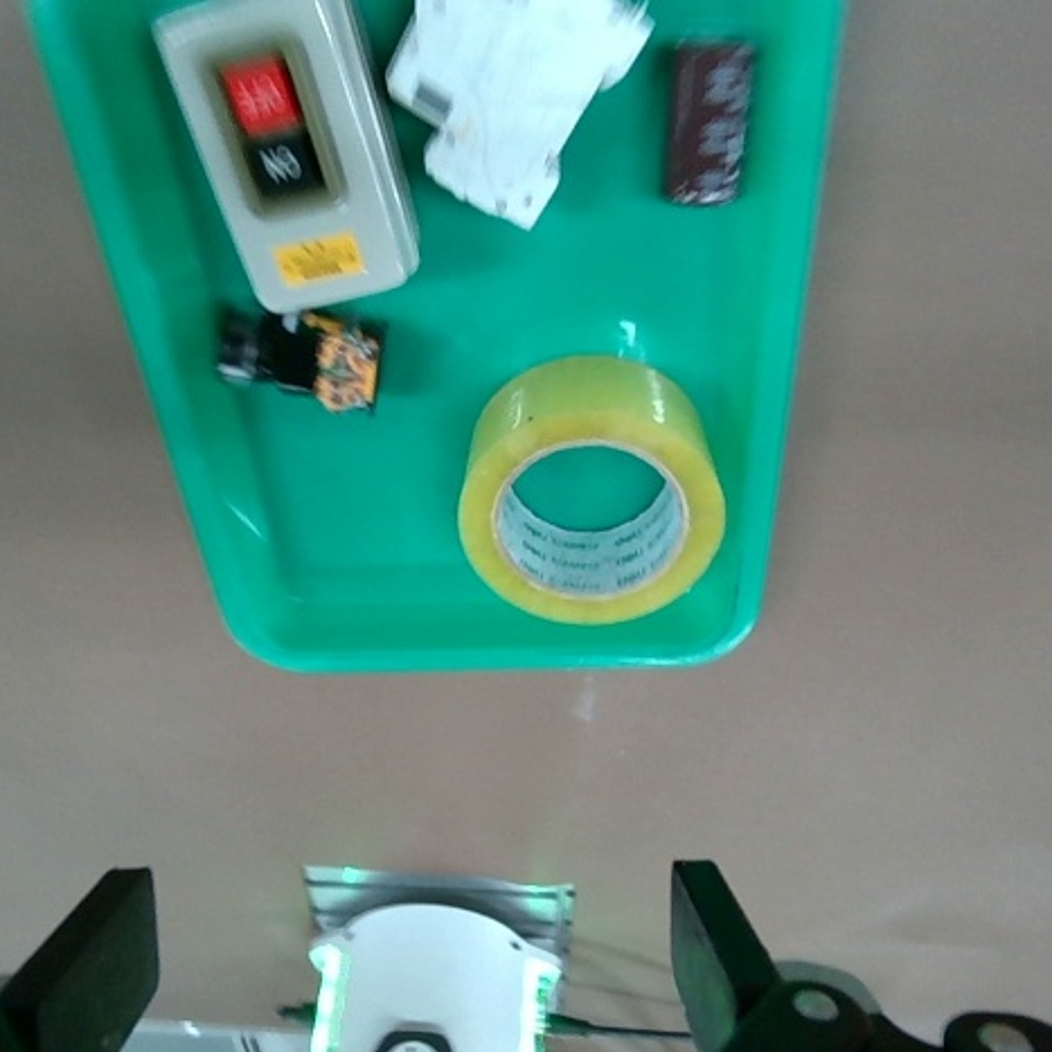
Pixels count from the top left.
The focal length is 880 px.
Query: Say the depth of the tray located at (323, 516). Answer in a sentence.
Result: That's 434 mm.
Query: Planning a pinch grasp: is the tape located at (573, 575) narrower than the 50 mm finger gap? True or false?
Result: false
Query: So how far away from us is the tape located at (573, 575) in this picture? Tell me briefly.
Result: Looks like 402 mm.
